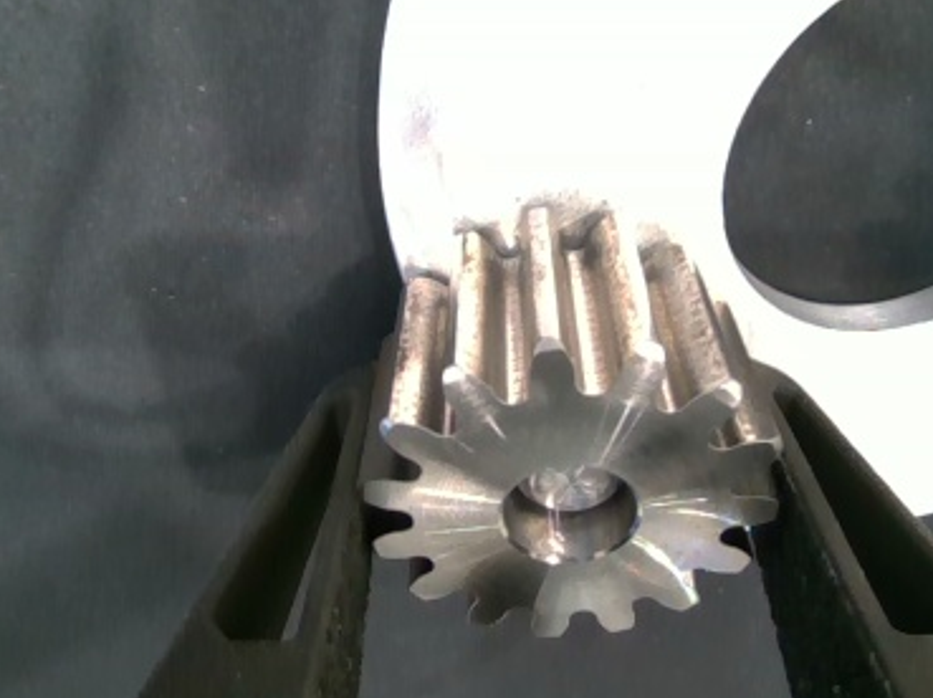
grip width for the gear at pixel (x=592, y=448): 4 centimetres.
